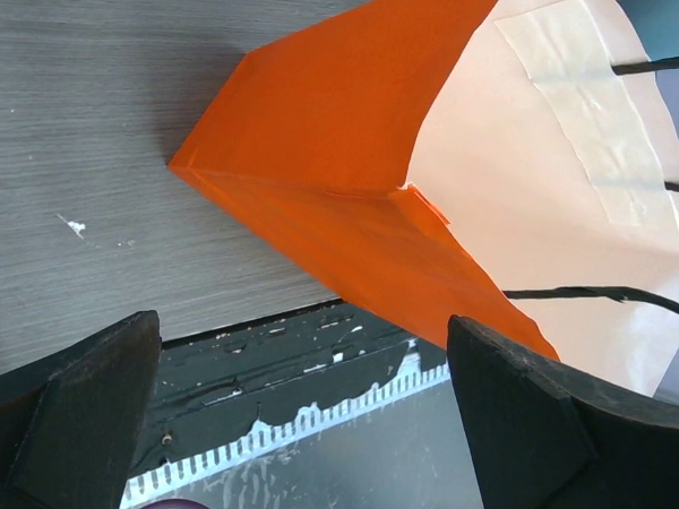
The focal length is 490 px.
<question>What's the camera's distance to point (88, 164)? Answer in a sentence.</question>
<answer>The z-distance from the camera to point (88, 164) is 33.0 cm.</answer>
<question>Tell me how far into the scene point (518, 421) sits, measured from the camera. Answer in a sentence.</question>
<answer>Point (518, 421) sits 10.1 cm from the camera.</answer>
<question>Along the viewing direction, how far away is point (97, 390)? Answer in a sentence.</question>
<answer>The camera sees point (97, 390) at a depth of 10.3 cm.</answer>
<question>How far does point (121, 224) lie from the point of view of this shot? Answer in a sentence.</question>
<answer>Along the camera's viewing axis, point (121, 224) is 34.9 cm out.</answer>
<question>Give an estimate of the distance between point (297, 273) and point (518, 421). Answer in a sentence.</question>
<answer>Point (518, 421) lies at a distance from point (297, 273) of about 34.9 cm.</answer>
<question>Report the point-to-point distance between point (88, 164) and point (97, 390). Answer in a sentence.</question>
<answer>The Euclidean distance from point (88, 164) to point (97, 390) measures 27.3 cm.</answer>
